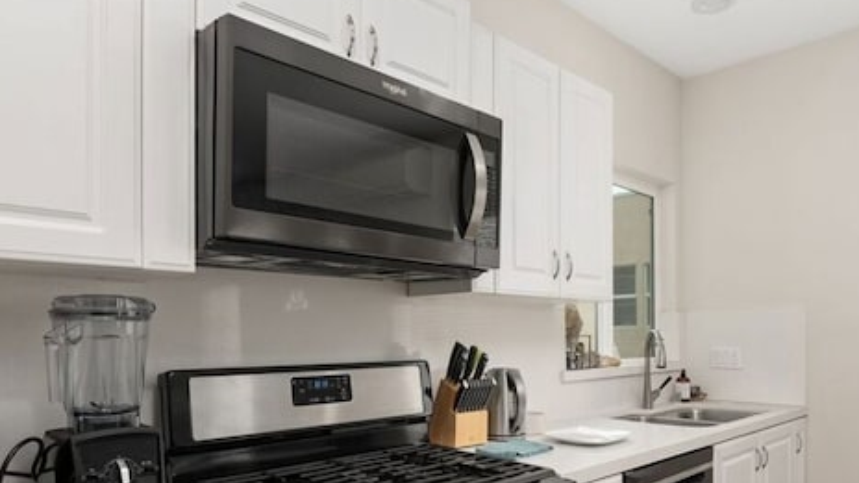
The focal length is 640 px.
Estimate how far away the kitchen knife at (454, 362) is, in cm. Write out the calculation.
Edges: (460, 342), (453, 383)
Real size parallel to the image plane ≈ 12.8 cm
Size in pixels = √((460 − 453)² + (383 − 342)²) = 42 px
Depth = focal length × real size ÷ size in pixels = 640 × 12.8 ÷ 42 = 195.0 cm
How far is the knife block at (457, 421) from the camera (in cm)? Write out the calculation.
Edges: (457, 383), (457, 449)
Real size parallel to the image plane ≈ 20.3 cm
Size in pixels = 449 − 383 = 66 px
Depth = focal length × real size ÷ size in pixels = 640 × 20.3 ÷ 66 = 196.8 cm
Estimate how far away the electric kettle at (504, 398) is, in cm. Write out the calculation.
Edges: (505, 367), (508, 437)
Real size parallel to the image plane ≈ 23.4 cm
Size in pixels = √((508 − 505)² + (437 − 367)²) = 70 px
Depth = focal length × real size ÷ size in pixels = 640 × 23.4 ÷ 70 = 213.9 cm
